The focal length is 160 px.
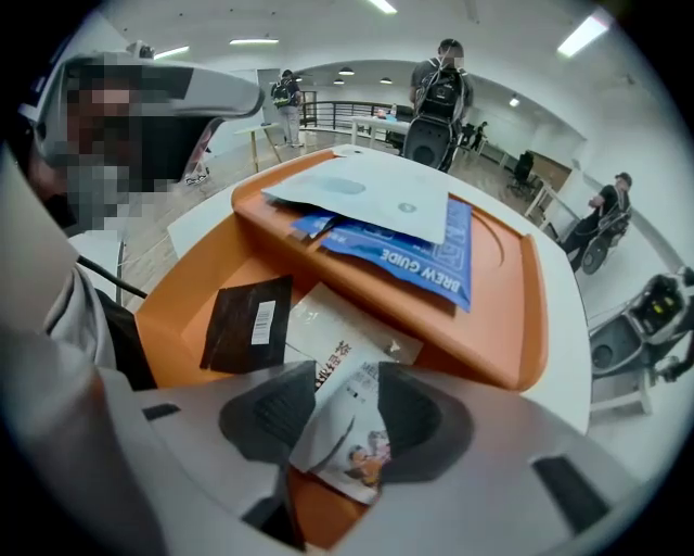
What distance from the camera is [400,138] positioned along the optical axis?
1.917 m

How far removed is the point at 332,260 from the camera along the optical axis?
8.5cm

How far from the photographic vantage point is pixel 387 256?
7.8cm

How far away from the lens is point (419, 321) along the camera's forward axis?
0.068 meters

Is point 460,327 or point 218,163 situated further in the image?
point 218,163

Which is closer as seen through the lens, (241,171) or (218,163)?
(241,171)

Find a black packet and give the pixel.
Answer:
[246,325]

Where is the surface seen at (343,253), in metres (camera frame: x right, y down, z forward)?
(-0.003, -0.015, 0.087)

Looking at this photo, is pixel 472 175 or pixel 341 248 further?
pixel 472 175

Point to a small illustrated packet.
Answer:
(351,445)

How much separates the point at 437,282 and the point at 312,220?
7.6 centimetres

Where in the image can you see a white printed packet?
[337,331]

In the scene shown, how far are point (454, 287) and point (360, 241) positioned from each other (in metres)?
0.052

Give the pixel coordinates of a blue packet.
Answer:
[418, 250]

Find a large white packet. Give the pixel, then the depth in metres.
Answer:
(358, 201), 0.094 metres

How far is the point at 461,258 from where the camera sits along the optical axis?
0.077 m

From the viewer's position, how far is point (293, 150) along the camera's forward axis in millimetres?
2775

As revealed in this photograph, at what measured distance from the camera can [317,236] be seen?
9.3 cm

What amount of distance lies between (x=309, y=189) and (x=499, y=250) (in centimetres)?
14.7

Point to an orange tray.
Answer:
(511, 314)

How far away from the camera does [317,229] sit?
89 mm

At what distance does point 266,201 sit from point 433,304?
0.138 meters

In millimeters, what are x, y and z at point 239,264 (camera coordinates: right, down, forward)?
(-115, -18, 151)
